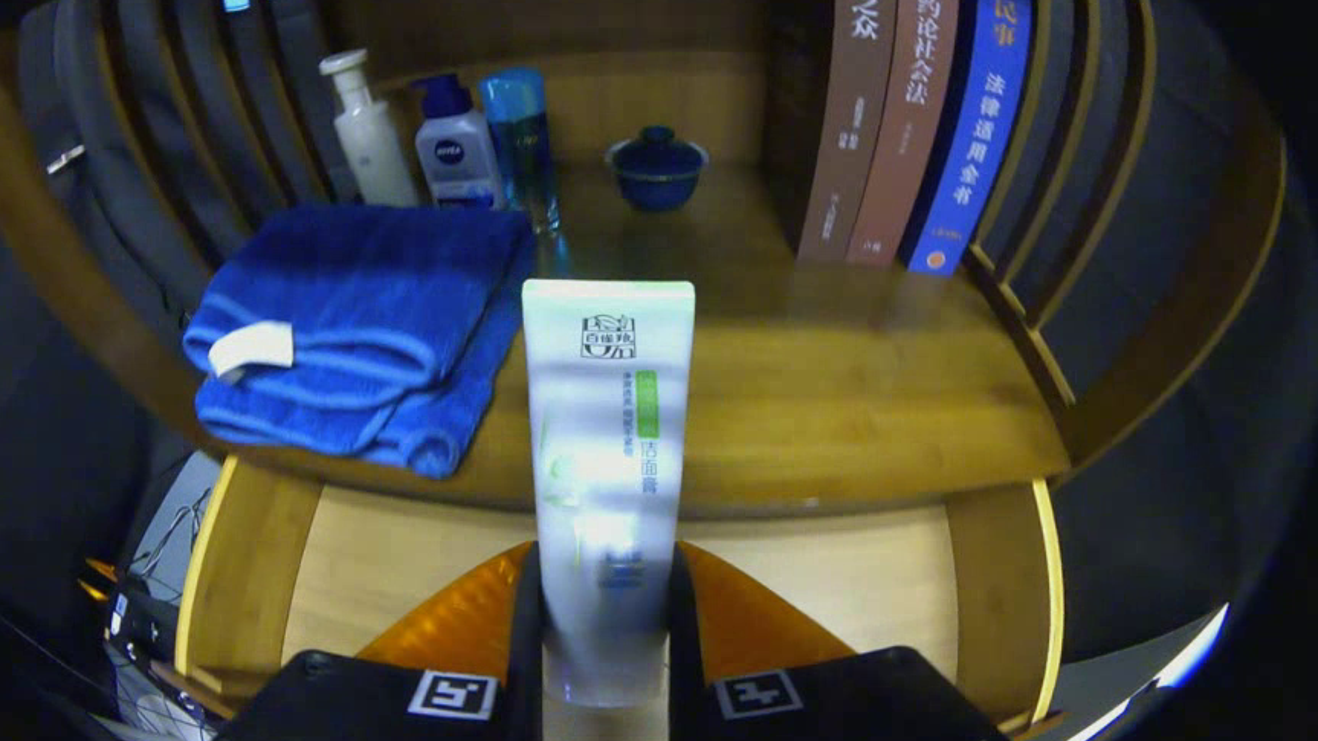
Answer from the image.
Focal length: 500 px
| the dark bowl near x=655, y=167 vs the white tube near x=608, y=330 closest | white tube |
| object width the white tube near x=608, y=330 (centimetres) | 3.4 |
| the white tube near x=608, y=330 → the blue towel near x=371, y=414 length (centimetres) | 16.3 |
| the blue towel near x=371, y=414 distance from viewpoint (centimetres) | 21.8 |
